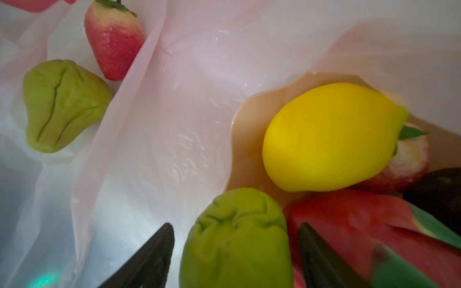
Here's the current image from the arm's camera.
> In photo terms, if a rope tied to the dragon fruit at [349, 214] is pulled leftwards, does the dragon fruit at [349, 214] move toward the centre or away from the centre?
toward the centre
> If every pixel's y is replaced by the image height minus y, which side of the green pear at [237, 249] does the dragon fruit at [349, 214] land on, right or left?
right
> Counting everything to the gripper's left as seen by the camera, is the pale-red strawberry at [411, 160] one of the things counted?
no
